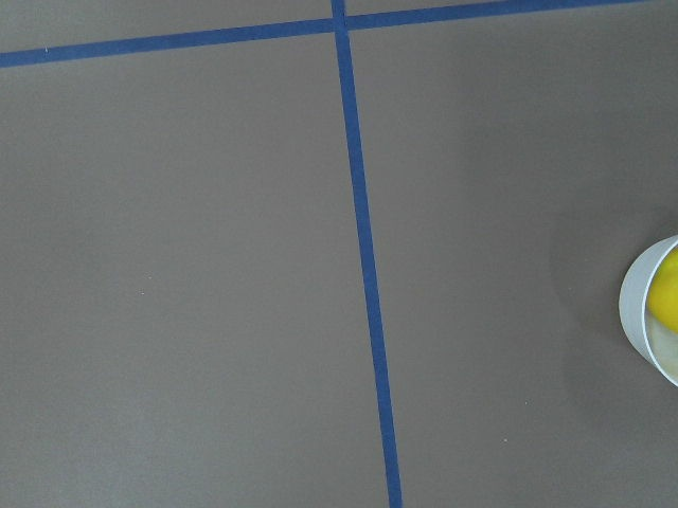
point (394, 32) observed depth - 35 centimetres.
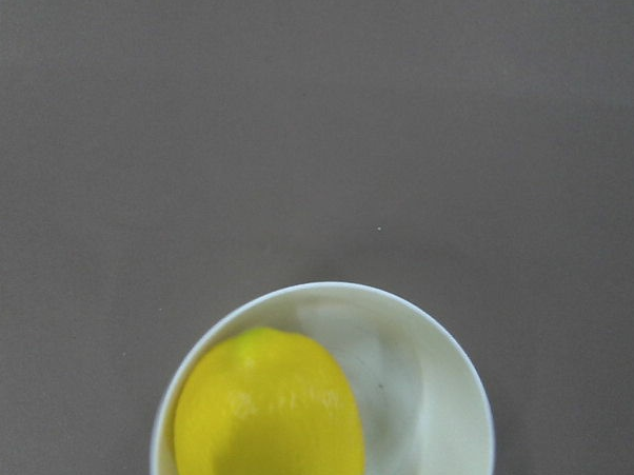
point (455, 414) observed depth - 21 centimetres.
